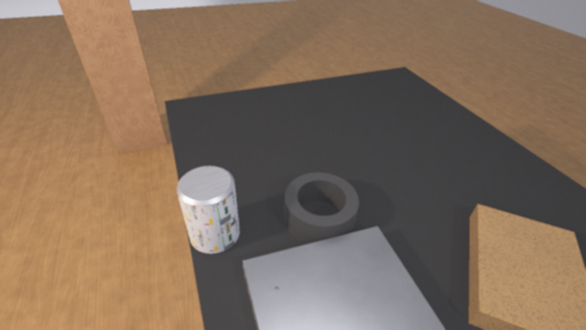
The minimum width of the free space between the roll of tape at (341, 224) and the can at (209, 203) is 7 cm.
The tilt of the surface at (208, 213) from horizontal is 90°.
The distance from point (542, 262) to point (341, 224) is 28 cm.
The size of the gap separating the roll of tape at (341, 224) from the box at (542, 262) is 17 cm.
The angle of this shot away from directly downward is 50°.
